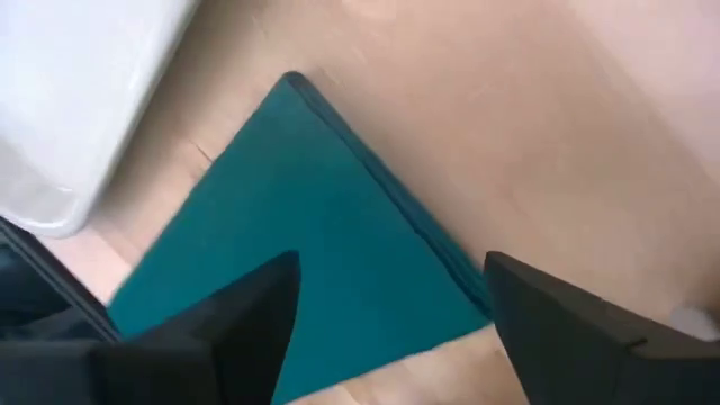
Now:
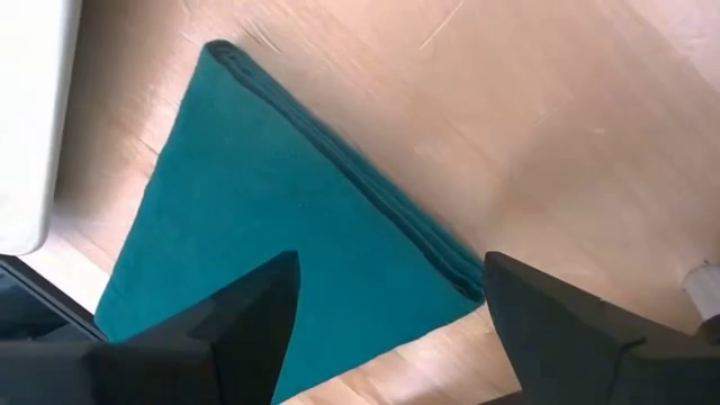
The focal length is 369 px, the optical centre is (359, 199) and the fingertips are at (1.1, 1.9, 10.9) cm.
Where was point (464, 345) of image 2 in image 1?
[471, 363]
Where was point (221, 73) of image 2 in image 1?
[292, 98]
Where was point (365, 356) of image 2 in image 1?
[375, 365]
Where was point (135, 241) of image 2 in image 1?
[166, 236]
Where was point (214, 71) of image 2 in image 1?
[286, 96]
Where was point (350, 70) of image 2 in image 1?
[402, 110]
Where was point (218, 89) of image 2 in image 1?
[285, 111]
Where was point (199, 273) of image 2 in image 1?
[217, 274]
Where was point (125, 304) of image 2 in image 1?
[142, 299]
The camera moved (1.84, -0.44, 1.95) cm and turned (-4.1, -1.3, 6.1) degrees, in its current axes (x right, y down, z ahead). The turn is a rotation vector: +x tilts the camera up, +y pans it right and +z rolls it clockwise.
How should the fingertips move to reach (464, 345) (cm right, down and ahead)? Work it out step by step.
Same point in image 1: (471, 363)
Lens distortion: small
Without the rotation = (471, 363) rotated by (4.1, 1.3, -6.1) degrees = (492, 321)
Disparity in x = 492 - 464 = 28 px
Pixels from centre = 492 - 359 = 133 px
Depth = (focal length * move right - pixels from centre * move ahead) / disparity = (369 * 1.84 - 133 * 1.95) / 28 = (678.96 - 259.35) / 28 = 419.61 / 28 = 15.0 cm
Right of the camera = (x - centre x) * depth / focal length = (464 - 359) * 15.0 / 369 = 4.3 cm
Down from the camera = (y - centre y) * depth / focal length = (345 - 199) * 15.0 / 369 = 5.9 cm
Offset = (right, down, depth) - fingertips = (4.3, 5.9, 15.0) - (1.1, 1.9, 10.9) = (3.2, 4.0, 4.1) cm
Is that point where the fingertips would close? no
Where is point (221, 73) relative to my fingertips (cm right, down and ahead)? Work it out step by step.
Same point in image 1: (292, 98)
Lens distortion: small
Without the rotation = (292, 98) rotated by (4.1, 1.3, -6.1) degrees = (287, 77)
Disparity in x = 287 - 221 = 66 px
Pixels from centre = 287 - 359 = -72 px
Depth = (focal length * move right - pixels from centre * move ahead) / disparity = (369 * 1.84 - (-72) * 1.95) / 66 = (678.96 - (-140.4)) / 66 = 819.36 / 66 = 12.4 cm
Right of the camera = (x - centre x) * depth / focal length = (221 - 359) * 12.4 / 369 = -4.6 cm
Down from the camera = (y - centre y) * depth / focal length = (73 - 199) * 12.4 / 369 = -4.2 cm
Offset = (right, down, depth) - fingertips = (-4.6, -4.2, 12.4) - (1.1, 1.9, 10.9) = (-5.7, -6.1, 1.5) cm
Is that point where the fingertips would close? no
